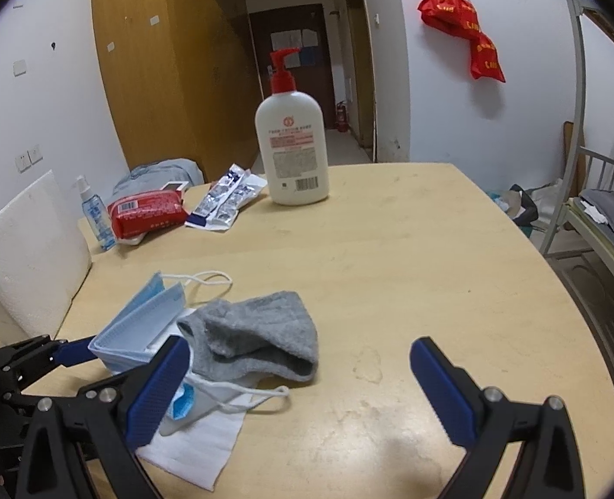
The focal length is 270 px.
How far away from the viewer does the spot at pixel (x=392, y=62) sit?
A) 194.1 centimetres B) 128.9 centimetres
B
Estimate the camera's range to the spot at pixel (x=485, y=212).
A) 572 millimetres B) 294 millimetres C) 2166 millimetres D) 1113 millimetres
B
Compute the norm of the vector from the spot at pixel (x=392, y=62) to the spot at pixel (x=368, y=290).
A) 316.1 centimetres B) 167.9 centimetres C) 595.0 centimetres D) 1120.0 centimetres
B
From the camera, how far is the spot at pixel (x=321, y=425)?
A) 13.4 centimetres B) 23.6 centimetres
A
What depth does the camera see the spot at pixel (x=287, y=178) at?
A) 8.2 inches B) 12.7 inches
B
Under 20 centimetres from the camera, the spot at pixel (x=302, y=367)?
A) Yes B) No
A
